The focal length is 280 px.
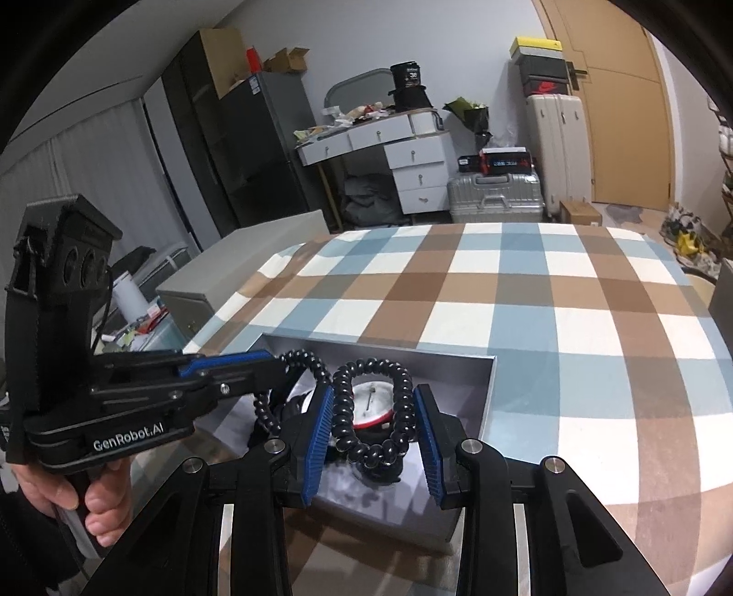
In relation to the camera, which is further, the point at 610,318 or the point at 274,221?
the point at 274,221

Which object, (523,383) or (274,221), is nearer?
(523,383)

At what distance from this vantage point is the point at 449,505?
6.5 centimetres

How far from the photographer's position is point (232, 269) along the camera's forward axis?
47.0cm

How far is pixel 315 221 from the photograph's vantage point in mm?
630

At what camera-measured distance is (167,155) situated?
2.056 meters

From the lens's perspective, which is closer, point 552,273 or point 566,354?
point 566,354

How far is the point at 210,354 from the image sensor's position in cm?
34.2

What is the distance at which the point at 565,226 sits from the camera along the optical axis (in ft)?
1.203

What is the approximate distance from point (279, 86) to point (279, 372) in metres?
2.247

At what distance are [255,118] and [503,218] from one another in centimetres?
178.2

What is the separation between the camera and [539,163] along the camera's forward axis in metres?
1.159

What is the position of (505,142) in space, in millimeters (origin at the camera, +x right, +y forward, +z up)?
(745, 1255, 998)

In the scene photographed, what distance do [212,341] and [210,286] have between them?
12.4 centimetres

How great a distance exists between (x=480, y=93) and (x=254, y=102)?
61.15 inches

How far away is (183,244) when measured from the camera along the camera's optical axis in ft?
5.000

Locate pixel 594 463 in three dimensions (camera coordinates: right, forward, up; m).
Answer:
(0.139, 0.119, -0.091)

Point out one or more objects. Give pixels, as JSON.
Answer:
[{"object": "black coil band", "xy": [343, 422]}]
